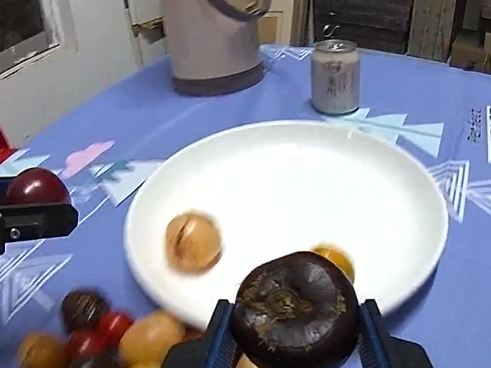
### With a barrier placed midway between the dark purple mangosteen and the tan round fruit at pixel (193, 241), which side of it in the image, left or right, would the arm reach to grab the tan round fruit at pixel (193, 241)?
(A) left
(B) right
(A) left

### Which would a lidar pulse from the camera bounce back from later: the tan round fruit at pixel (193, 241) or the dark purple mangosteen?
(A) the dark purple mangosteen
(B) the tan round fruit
(B) the tan round fruit

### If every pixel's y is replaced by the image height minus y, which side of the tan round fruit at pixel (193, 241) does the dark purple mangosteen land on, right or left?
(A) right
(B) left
(A) right

